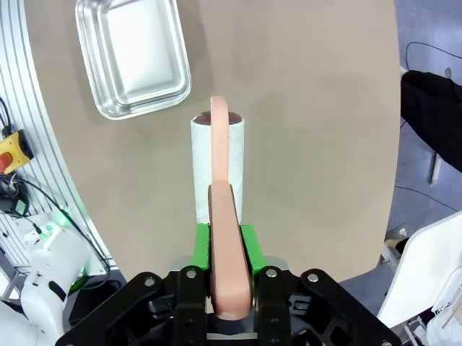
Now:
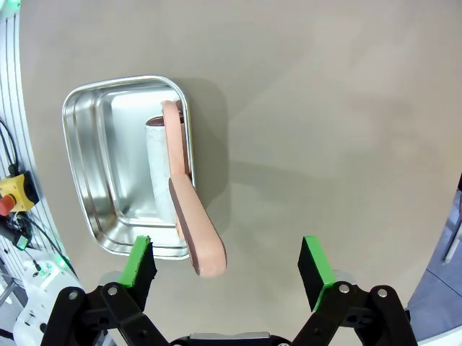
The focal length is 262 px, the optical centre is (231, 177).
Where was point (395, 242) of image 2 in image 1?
[359, 91]
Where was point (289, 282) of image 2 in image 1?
[278, 141]
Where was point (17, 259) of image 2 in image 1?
[17, 239]
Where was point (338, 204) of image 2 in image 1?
[298, 55]
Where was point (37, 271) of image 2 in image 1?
[39, 236]
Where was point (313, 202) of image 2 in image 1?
[277, 55]
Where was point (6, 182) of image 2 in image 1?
[2, 141]
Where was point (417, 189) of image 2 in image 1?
[361, 40]
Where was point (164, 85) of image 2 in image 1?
out of view
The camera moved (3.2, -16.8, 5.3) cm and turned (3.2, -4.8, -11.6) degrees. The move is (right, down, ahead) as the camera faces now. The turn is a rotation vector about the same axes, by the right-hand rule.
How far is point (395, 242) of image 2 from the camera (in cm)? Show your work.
Same point in image 1: (359, 91)
Lens distortion: too large to triangulate
Depth by eye: about 31.7 cm
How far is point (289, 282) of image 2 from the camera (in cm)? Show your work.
Same point in image 1: (278, 141)
Lens distortion: too large to triangulate
Depth by eye: about 35.2 cm
